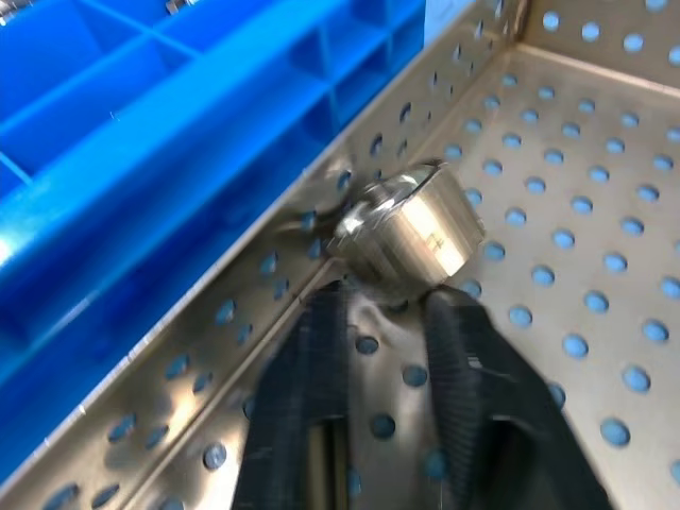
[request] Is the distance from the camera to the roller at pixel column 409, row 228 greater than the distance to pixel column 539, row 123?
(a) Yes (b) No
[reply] (b)
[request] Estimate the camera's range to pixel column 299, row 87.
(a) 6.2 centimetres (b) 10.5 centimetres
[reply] (b)
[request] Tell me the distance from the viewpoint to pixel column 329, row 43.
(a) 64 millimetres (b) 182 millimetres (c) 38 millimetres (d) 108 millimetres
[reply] (d)
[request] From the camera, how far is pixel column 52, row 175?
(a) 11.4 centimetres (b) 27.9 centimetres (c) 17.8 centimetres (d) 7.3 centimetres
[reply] (d)
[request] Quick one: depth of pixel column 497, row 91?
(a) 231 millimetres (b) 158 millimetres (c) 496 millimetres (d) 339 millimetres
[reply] (b)
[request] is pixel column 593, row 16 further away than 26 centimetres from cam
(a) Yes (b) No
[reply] (b)
